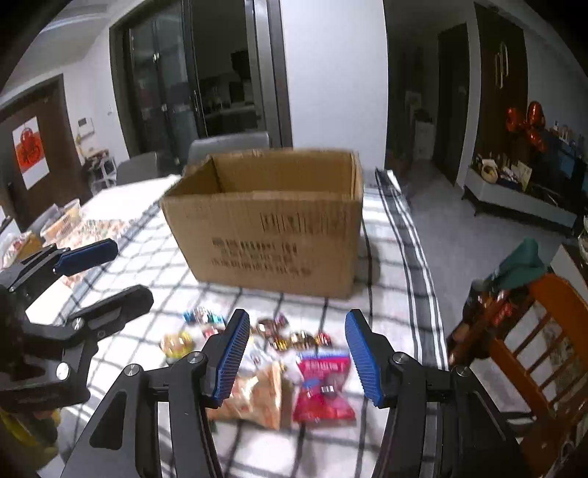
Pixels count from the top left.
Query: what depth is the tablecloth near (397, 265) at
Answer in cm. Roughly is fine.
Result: 33cm
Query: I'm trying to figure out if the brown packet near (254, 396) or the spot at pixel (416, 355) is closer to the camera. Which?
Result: The brown packet near (254, 396)
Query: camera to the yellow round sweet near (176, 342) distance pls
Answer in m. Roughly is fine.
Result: 0.24m
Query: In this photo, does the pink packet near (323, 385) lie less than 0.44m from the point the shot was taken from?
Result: Yes
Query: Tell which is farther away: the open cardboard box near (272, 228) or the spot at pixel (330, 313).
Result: The spot at pixel (330, 313)
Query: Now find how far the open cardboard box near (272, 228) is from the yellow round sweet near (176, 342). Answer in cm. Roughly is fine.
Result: 18cm
